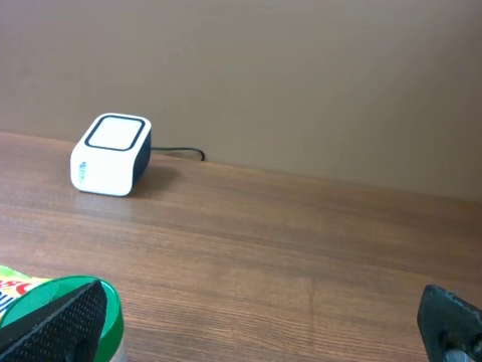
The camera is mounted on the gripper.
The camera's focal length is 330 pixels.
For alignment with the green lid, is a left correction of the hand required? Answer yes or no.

Yes.

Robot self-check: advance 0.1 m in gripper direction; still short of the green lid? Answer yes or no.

No.

